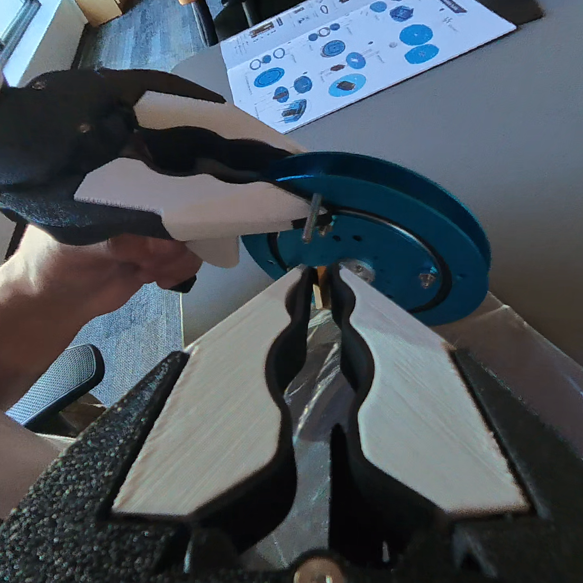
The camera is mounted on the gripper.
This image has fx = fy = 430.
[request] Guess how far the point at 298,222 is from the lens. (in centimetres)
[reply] 17.2cm
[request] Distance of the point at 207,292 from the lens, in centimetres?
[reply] 34.1cm
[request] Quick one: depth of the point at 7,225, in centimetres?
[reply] 225.7cm
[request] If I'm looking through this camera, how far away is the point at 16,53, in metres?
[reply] 3.358m
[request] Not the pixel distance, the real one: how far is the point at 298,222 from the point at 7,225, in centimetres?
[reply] 252.0cm
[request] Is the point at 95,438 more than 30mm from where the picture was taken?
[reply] Yes
